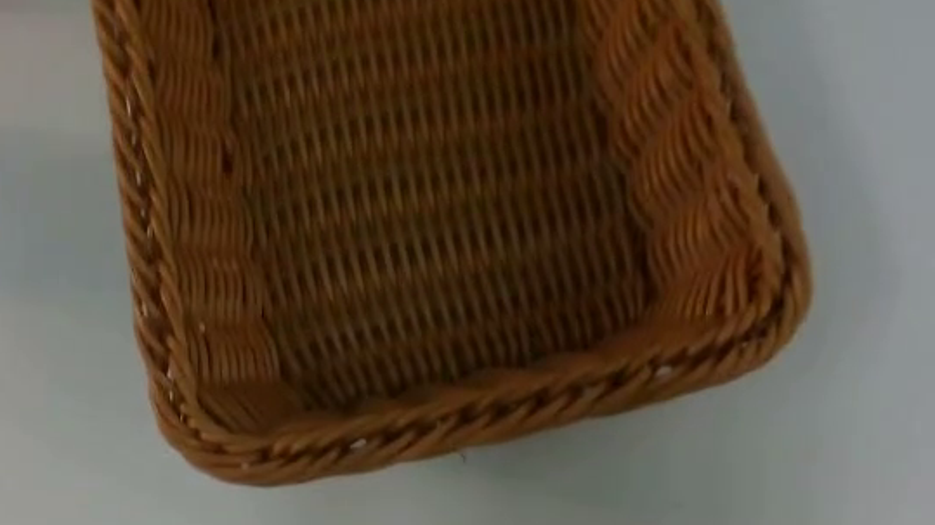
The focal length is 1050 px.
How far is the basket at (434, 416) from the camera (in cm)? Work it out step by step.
Real size ≈ 19.0 cm
Edge pixels: (123, 219), (762, 126)
Size in pixels = √((762 - 123)² + (219 - 126)²) = 646 px
Depth = focal length · real size / size in pixels = 1050 · 19.0 / 646 = 30.9 cm
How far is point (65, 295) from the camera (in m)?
0.376
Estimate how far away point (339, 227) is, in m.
0.365
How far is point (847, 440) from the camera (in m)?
0.352
